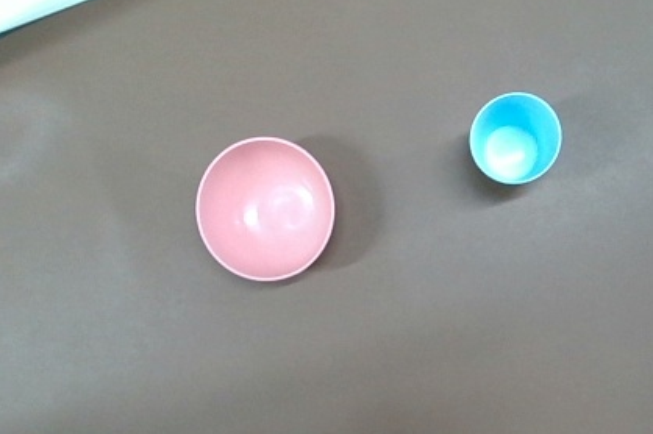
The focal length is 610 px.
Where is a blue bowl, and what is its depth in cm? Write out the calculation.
Location: (514, 139)
Endpoints: (469, 138), (561, 138)
Size in pixels = 561 - 469 = 92 px
Real size ≈ 8.2 cm
Depth = focal length · real size / size in pixels = 610 · 8.2 / 92 = 54.4 cm
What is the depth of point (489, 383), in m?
0.61
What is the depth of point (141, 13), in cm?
61.3
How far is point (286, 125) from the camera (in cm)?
60.6
